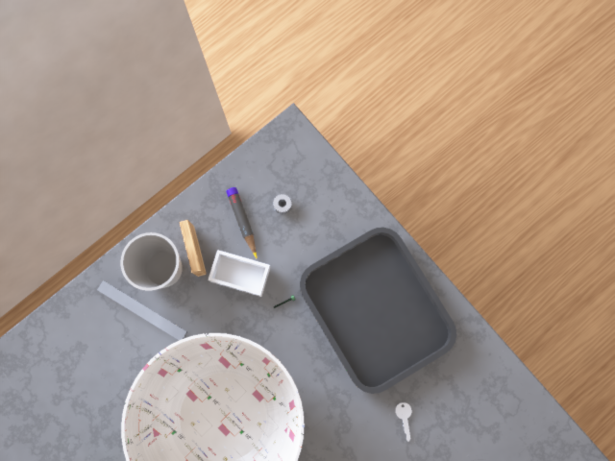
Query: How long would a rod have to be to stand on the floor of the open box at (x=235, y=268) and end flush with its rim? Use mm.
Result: roughly 22 millimeters
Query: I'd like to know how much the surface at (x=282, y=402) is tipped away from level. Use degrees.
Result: roughly 50°
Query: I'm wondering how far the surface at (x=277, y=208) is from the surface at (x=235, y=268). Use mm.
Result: roughly 96 millimeters
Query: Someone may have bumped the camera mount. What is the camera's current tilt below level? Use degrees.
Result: roughly 80°
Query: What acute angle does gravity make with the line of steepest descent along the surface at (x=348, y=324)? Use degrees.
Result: roughly 90°
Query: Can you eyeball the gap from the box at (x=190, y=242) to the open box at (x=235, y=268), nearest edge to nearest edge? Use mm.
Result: roughly 9 millimeters
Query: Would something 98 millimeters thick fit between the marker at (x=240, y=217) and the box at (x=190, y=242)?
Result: no
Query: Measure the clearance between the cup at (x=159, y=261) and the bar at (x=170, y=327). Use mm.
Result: roughly 28 millimeters
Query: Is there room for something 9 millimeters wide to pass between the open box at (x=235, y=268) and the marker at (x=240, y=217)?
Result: no
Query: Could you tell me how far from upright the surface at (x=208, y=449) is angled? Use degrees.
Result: roughly 90°
